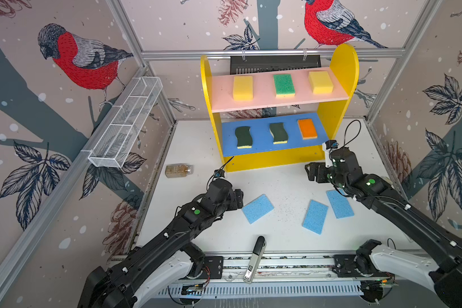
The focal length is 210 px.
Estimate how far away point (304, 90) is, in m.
0.754
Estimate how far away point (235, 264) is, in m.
0.765
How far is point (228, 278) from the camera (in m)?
0.726
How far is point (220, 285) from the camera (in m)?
0.717
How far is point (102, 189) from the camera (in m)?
0.742
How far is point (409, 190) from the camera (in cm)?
94.9
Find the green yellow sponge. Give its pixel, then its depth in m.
(284, 88), 0.739 m
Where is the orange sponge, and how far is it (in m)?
(308, 131), 0.967 m
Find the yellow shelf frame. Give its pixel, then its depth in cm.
(348, 67), 68.1 cm
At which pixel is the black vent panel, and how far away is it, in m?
(239, 65), 0.956 m
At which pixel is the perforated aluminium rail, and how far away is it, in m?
(333, 289), 0.705 m
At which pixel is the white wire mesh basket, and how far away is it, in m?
(111, 150), 0.708 m
